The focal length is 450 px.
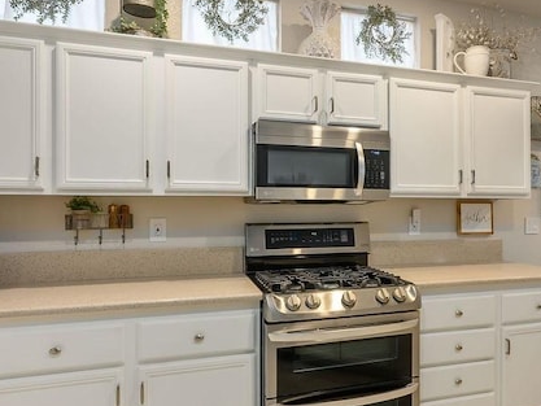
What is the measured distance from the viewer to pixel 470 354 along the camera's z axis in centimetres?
240

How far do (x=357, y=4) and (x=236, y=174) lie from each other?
1490mm

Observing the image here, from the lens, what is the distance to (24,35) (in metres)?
2.20

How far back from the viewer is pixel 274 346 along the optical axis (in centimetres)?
205

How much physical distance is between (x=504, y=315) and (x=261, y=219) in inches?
59.8

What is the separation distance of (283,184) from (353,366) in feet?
3.22

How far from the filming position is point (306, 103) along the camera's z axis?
250cm

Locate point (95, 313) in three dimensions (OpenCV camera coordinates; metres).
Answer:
(-0.72, 0.46, 1.97)

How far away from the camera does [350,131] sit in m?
2.47

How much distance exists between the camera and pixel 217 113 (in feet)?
7.85

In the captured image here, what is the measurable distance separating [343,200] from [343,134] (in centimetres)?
37

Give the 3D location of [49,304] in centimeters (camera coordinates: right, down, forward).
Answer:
(-90, 42, 197)

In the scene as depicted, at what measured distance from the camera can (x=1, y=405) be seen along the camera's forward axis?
6.21 feet

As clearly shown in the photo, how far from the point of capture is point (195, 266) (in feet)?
8.72

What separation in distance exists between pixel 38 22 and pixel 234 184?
1214 mm

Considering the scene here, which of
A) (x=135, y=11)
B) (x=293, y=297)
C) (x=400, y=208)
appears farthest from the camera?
(x=400, y=208)

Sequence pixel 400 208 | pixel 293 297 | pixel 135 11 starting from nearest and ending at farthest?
pixel 293 297 → pixel 135 11 → pixel 400 208

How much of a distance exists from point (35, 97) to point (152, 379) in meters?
1.38

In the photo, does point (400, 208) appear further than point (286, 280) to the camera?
Yes

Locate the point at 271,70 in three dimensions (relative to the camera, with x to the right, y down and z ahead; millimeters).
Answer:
(14, -717, 2444)

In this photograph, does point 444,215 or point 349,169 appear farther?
point 444,215

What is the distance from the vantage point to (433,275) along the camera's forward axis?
253 cm
